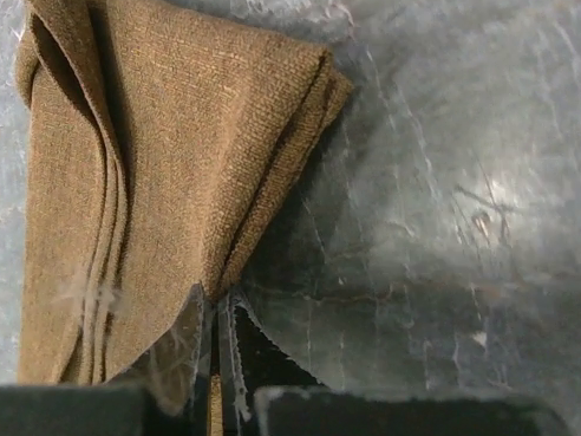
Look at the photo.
| real distance the napkin at column 162, row 153 to the spot at column 73, row 297 | 9 cm |
| the napkin at column 162, row 153 camera depth | 17 cm |
| the spot at column 77, row 169–the spot at column 106, row 180 distance | 2 cm |
| the spot at column 353, row 324 depth from viewpoint | 14 cm |
| distance camera to the spot at column 56, row 115 | 21 cm |
